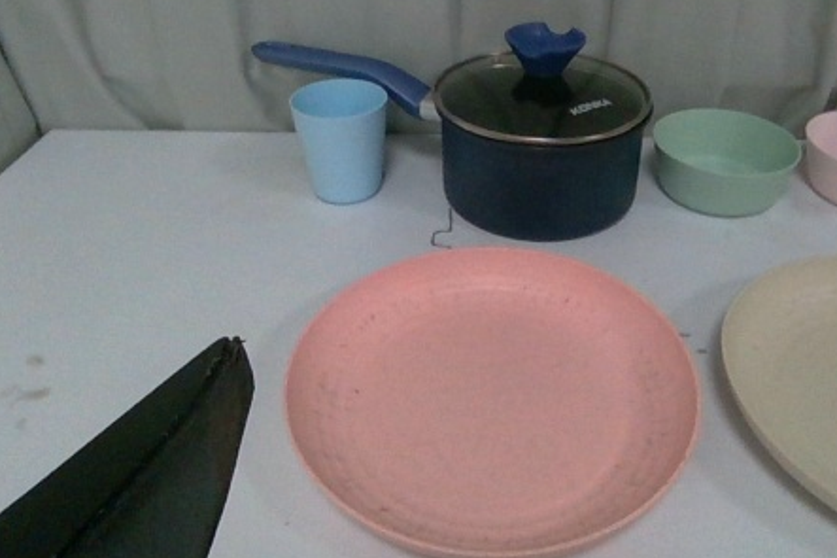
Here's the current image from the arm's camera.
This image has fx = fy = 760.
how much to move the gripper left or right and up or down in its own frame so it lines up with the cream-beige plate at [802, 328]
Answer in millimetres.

Move the gripper 199 millimetres right and 243 millimetres down.

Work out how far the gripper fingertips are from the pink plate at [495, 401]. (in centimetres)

Around 35.1 centimetres, I'd say.

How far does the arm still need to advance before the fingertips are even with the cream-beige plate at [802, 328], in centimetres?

28.6 centimetres from the fingertips.

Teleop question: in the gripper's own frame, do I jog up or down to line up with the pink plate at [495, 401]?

For pointing at the pink plate at [495, 401], the required vertical shift in the end effector's frame is down.

